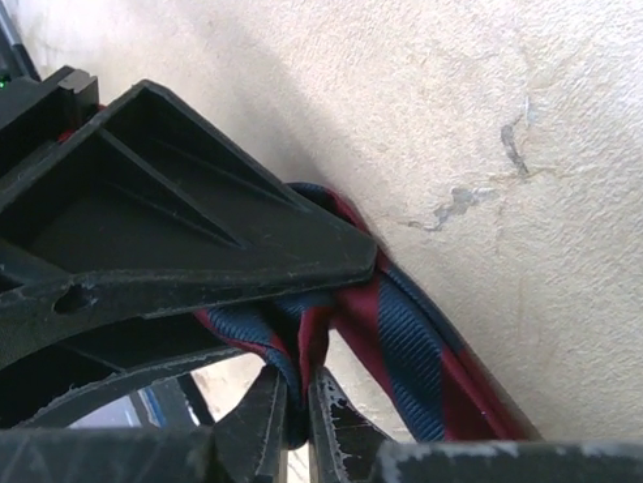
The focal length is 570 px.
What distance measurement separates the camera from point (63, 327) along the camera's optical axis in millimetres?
122

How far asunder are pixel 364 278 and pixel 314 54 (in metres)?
0.068

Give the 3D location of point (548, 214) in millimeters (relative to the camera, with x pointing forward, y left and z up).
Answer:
(119, -47, 6)

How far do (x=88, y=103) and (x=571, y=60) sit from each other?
120mm

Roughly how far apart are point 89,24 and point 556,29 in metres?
0.296

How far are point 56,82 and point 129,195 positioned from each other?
35 mm

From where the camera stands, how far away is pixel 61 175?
0.430ft

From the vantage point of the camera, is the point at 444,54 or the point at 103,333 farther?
the point at 103,333

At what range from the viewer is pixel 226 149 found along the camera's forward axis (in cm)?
15.5

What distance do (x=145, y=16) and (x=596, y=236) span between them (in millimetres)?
225

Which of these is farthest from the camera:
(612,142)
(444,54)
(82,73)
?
(82,73)

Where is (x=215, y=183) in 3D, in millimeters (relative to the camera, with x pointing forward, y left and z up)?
(157, 30, 16)

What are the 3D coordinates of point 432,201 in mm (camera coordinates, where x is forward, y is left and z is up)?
(145, -28, 10)

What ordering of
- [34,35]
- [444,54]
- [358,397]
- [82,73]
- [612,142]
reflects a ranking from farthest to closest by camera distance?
[34,35]
[358,397]
[82,73]
[444,54]
[612,142]

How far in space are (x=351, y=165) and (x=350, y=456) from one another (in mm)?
101

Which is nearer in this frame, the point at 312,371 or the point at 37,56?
the point at 312,371

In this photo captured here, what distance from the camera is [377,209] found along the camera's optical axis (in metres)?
0.163

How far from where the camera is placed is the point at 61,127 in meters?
0.152

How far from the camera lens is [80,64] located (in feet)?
1.192

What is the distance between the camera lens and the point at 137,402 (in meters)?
0.427

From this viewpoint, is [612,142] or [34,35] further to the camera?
[34,35]

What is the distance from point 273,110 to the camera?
0.632 ft

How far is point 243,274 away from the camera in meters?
0.140
